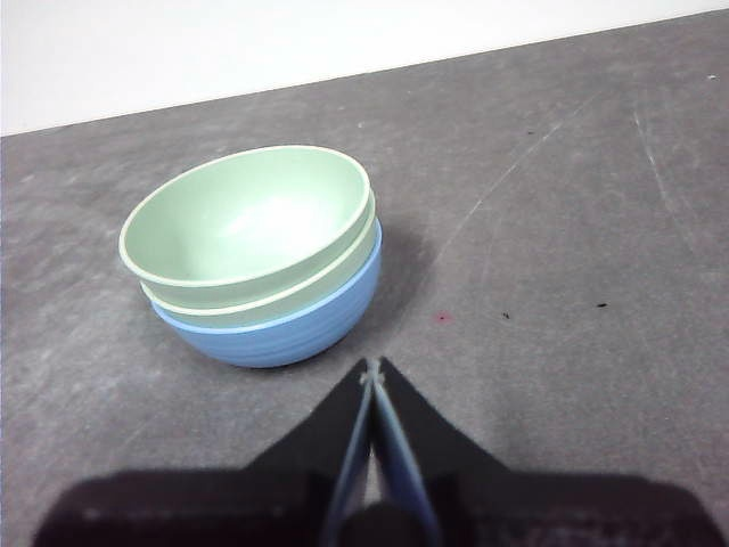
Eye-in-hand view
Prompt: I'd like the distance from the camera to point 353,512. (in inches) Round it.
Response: Close to 4 inches.

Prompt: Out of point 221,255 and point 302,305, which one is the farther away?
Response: That would be point 221,255.

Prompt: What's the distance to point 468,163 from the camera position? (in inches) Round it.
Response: Around 18 inches.

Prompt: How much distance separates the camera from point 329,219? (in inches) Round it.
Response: The camera is 13 inches from point 329,219.

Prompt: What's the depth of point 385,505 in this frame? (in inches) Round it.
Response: The depth is 4 inches.

